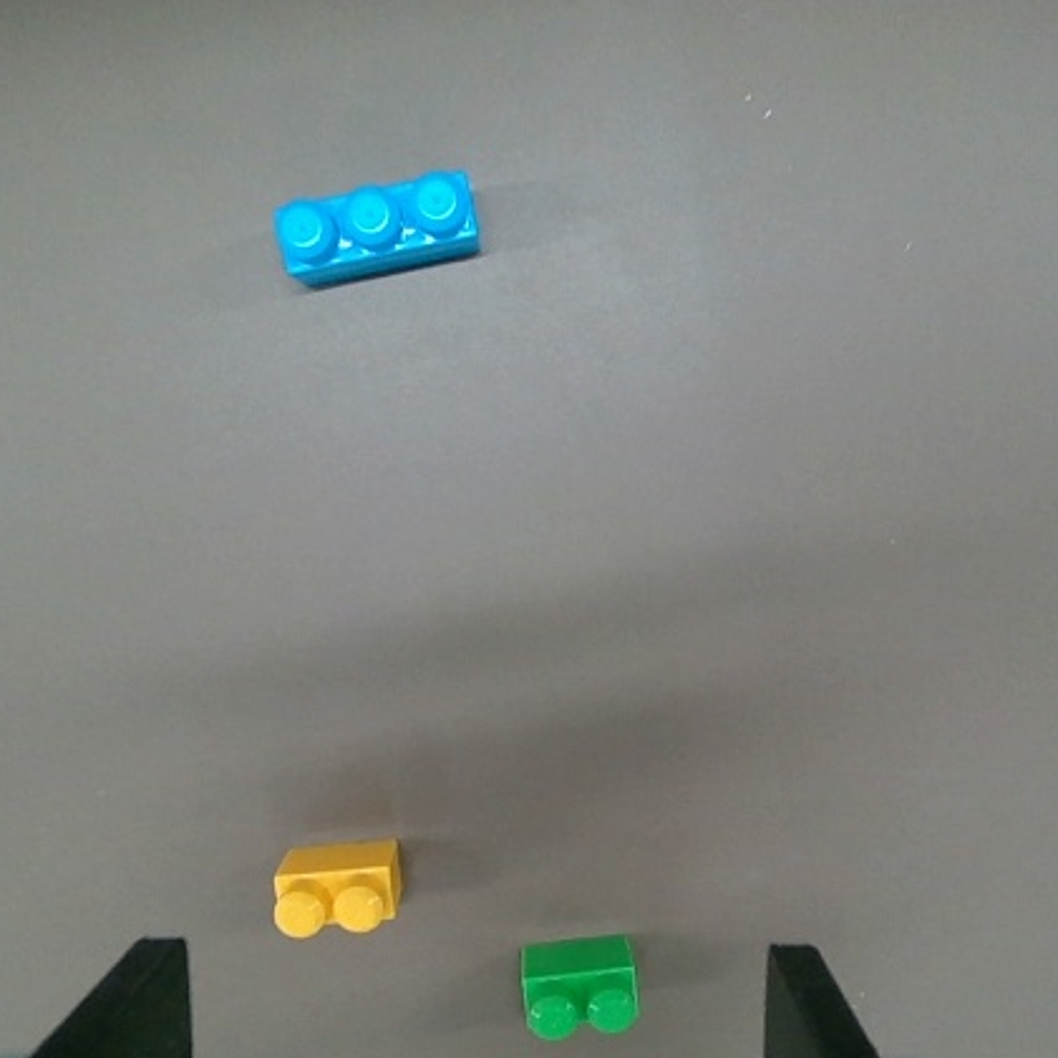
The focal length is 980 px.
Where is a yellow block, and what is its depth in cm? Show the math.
Location: (348, 885)
Edge pixels: (275, 895), (401, 884)
Span in the image = sqrt((401 - 275)**2 + (895 - 884)**2) = 126 px
Actual span ~ 6.6 cm
Depth = focal length * actual span / span in the image = 980 * 6.6 / 126 = 51.3 cm
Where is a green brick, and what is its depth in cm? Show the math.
Location: (573, 981)
Edge pixels: (525, 994), (635, 980)
Span in the image = sqrt((635 - 525)**2 + (994 - 980)**2) = 111 px
Actual span ~ 6.1 cm
Depth = focal length * actual span / span in the image = 980 * 6.1 / 111 = 53.9 cm
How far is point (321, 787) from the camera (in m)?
0.556
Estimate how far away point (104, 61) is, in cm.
48.6
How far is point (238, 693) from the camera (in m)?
0.544
